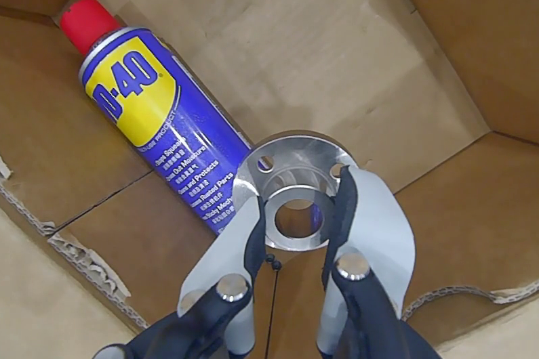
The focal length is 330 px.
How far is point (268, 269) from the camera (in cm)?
29.6
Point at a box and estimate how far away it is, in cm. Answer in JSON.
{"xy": [501, 32], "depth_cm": 15.6}
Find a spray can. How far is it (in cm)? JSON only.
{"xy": [133, 76], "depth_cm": 19.7}
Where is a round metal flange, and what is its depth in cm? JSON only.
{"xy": [293, 169], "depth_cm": 12.6}
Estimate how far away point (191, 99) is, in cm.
21.1
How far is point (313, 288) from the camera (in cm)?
24.4
